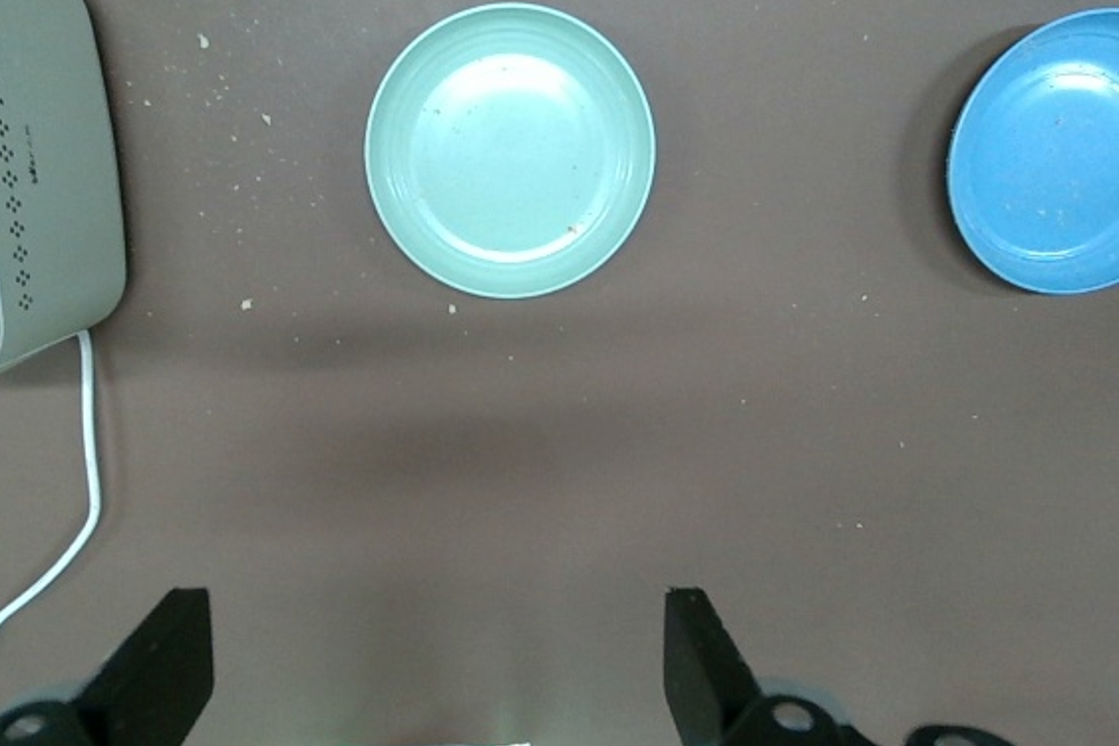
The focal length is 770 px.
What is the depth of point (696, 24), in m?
0.535
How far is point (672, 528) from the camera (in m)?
0.624
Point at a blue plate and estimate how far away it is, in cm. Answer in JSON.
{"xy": [1038, 152], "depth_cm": 55.2}
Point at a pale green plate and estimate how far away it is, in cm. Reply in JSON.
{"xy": [511, 148], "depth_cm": 54.5}
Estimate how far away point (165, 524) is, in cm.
60.8
